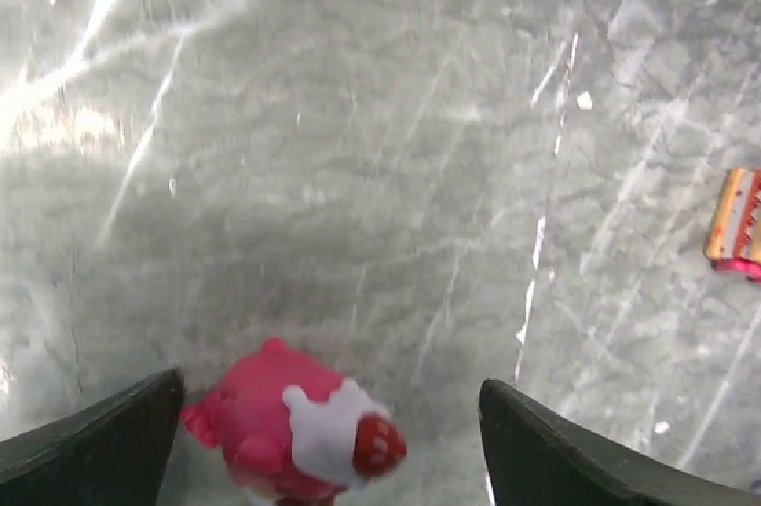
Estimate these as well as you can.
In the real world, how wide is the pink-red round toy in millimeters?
34 mm
